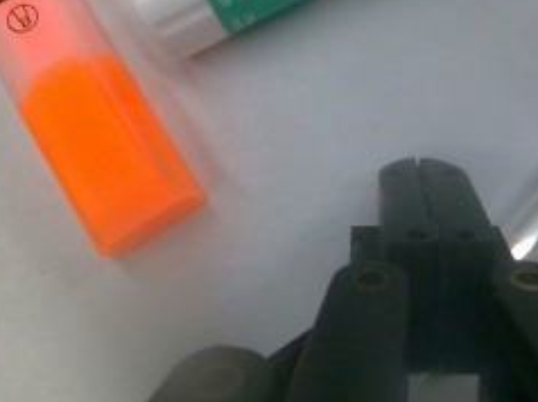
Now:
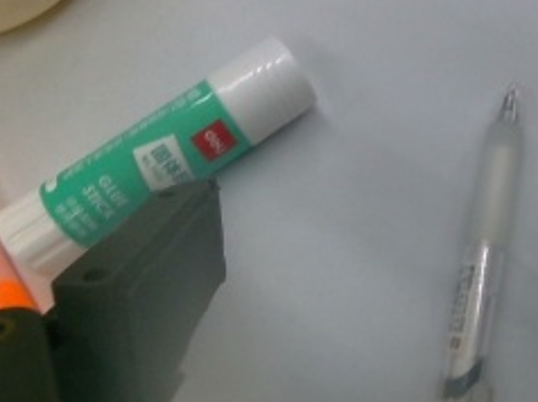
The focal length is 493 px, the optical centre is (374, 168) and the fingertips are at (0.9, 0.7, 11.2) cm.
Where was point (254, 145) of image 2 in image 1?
out of view
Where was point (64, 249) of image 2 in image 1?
[200, 20]
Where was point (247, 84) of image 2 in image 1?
out of view
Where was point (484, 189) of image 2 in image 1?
out of view
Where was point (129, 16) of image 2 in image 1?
out of view
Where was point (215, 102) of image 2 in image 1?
out of view
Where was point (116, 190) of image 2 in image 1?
out of view
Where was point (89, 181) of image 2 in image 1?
out of view
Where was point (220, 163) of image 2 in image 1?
out of view
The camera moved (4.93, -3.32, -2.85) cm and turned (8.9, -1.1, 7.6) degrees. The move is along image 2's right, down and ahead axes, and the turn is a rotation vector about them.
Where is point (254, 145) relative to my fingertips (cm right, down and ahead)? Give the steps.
Same point in image 1: out of view, so can't triangulate
Estimated depth ≈ 15.6 cm
Right of the camera = (x - centre x) * depth / focal length = (254 - 374) * 15.6 / 493 = -3.8 cm
Down from the camera = (y - centre y) * depth / focal length = (145 - 168) * 15.6 / 493 = -0.7 cm
From the fingertips = (right, down, depth) - fingertips = (-3.8, -0.7, 15.6) - (0.9, 0.7, 11.2) = (-4.7, -1.4, 4.4) cm
Between the fingers? no
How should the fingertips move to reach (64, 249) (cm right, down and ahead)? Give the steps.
Same point in image 1: (200, 20)
Lens distortion: small
Corrected for the turn = (200, 20) rotated by (-8.9, 1.1, -7.6) degrees = (203, 123)
Parallax in x = 203 - 64 = 139 px
Pixels from centre = 203 - 374 = -171 px
Depth = (focal length * move right - pixels from centre * move ahead) / parallax = (493 * 4.93 - (-171) * (-2.85)) / 139 = (2430.49 - 487.35) / 139 = 1943.14 / 139 = 14.0 cm
Right of the camera = (x - centre x) * depth / focal length = (64 - 374) * 14.0 / 493 = -8.8 cm
Down from the camera = (y - centre y) * depth / focal length = (249 - 168) * 14.0 / 493 = 2.3 cm
From the fingertips = (right, down, depth) - fingertips = (-8.8, 2.3, 14.0) - (0.9, 0.7, 11.2) = (-9.7, 1.6, 2.8) cm
Between the fingers? no
